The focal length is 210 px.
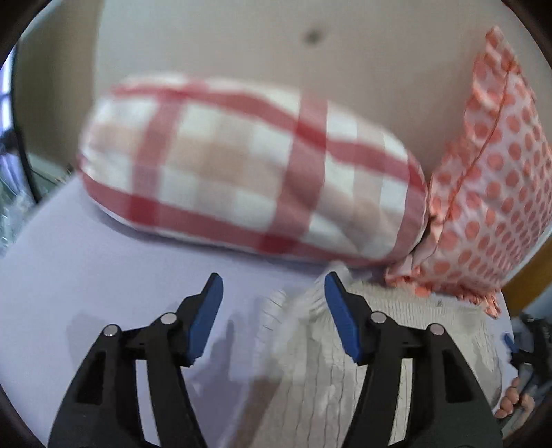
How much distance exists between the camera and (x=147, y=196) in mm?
169

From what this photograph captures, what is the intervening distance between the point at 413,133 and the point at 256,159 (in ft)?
0.831

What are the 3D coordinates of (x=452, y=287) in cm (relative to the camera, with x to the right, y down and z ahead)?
(34.1, 12.2, 28.7)

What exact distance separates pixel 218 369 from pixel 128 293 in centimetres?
11.1

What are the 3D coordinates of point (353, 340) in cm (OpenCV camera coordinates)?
(3.1, 4.6, 7.1)

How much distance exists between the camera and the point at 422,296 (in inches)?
10.22

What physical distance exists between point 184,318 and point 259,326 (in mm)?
127

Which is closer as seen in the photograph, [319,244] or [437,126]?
[319,244]

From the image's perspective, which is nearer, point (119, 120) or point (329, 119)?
point (119, 120)

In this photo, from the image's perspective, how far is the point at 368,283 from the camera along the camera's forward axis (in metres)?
0.251

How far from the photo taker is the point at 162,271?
189 millimetres

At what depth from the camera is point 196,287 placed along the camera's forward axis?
19.1 centimetres

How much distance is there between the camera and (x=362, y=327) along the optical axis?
0.239 ft

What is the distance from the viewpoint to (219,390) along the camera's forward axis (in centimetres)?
13.3

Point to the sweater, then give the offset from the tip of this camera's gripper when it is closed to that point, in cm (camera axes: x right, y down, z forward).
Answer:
[345,379], offset (7.0, 11.9, 3.0)

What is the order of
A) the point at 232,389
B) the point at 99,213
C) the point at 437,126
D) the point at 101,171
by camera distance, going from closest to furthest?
the point at 232,389 → the point at 101,171 → the point at 99,213 → the point at 437,126

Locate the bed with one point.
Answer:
(86, 261)

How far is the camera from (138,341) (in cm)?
6.2

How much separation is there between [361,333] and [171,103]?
22.4cm
